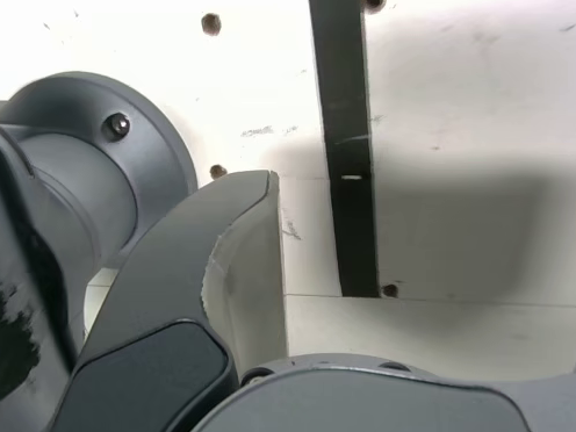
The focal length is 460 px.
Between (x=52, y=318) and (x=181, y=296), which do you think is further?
(x=52, y=318)

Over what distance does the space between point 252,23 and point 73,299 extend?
127 millimetres

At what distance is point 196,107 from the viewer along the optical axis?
0.202 meters

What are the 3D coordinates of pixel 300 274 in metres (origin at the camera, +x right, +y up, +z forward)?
(0.006, -0.031, 0.238)

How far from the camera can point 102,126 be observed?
19.5 centimetres

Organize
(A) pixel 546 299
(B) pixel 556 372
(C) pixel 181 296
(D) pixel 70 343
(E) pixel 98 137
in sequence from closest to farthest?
(C) pixel 181 296, (D) pixel 70 343, (E) pixel 98 137, (A) pixel 546 299, (B) pixel 556 372

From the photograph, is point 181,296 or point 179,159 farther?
point 179,159

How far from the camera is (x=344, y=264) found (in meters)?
0.229

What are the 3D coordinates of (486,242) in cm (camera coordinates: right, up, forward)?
(8.9, -1.2, 20.7)

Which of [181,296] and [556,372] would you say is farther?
[556,372]

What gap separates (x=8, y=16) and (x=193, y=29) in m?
0.088

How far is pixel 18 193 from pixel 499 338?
0.741 ft

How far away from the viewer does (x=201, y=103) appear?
201 mm

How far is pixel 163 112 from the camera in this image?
206 millimetres

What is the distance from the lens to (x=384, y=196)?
0.206 m

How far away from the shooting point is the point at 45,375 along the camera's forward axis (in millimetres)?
156

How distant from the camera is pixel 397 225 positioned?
212mm

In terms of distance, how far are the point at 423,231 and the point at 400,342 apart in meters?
0.071

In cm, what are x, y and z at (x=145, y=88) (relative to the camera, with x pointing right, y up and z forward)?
(-6.4, 5.7, 20.2)

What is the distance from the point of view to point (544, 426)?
0.176 ft

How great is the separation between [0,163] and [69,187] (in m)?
0.034

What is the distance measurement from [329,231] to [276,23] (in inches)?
3.81

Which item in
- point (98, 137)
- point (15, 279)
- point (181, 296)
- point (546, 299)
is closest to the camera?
point (181, 296)
